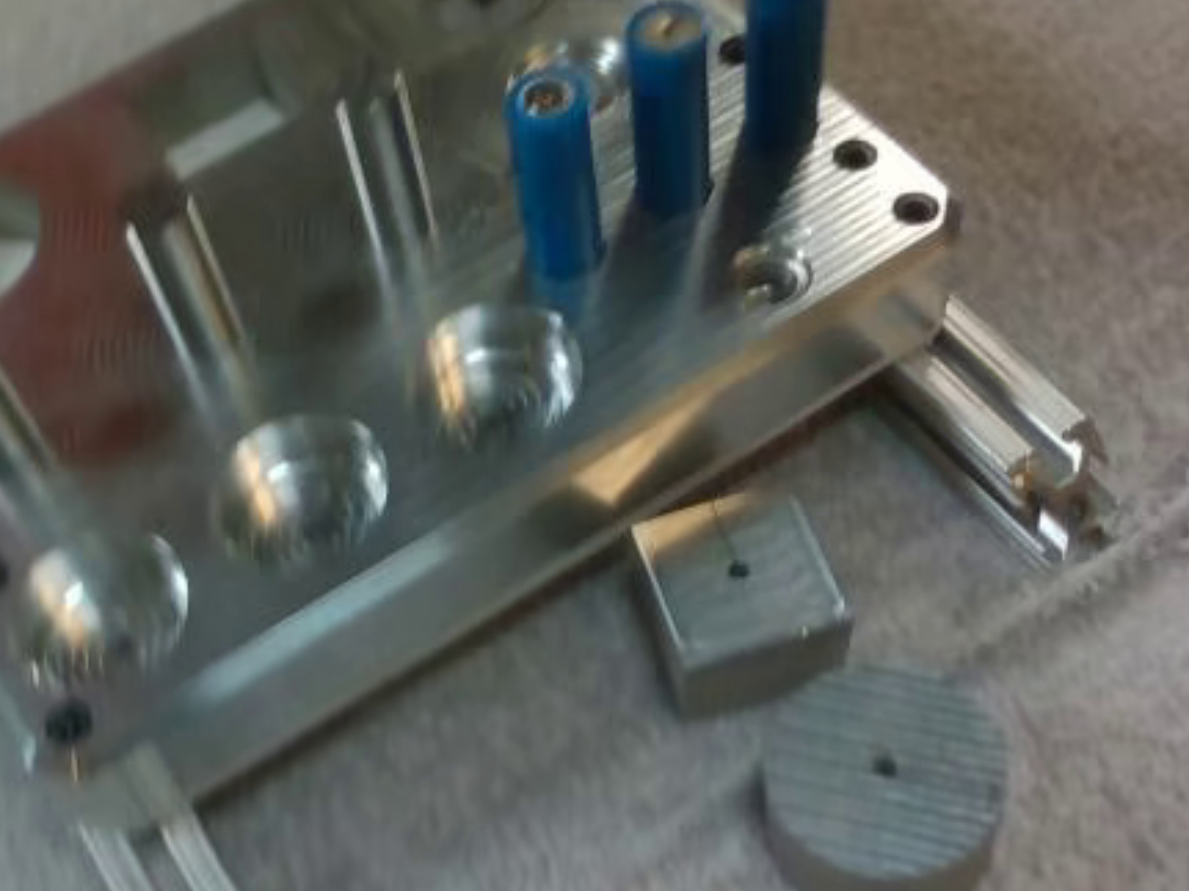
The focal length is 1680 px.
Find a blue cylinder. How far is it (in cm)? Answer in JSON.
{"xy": [663, 37], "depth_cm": 36.2}
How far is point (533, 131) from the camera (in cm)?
35.8
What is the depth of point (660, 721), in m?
0.40
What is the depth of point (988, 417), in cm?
39.6
